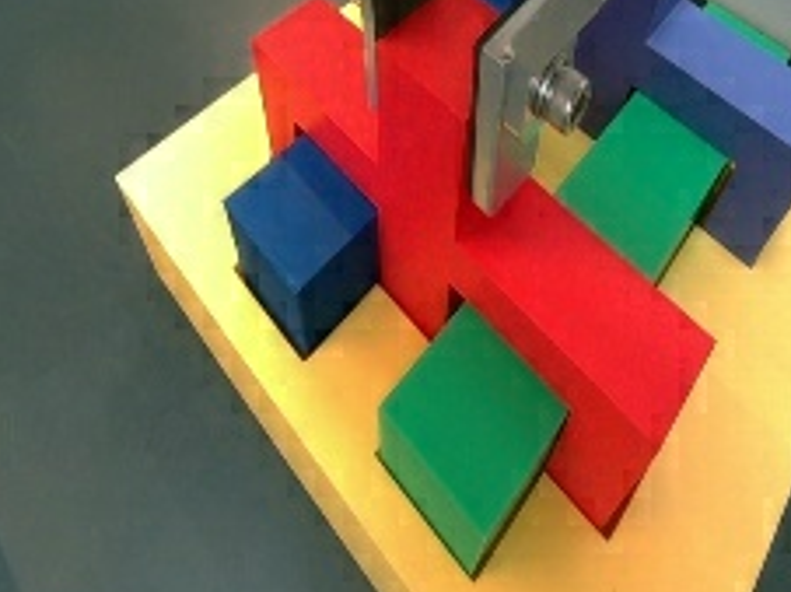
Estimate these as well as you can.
In the real scene, the blue block near (302, 232) and the green block near (470, 429) are separated by 0.067 m, point to point.
The estimated width of the blue block near (302, 232) is 0.044 m.
In camera coordinates, the green block near (470, 429) has a depth of 0.141 m.
By my estimate, the blue block near (302, 232) is 0.167 m from the camera.
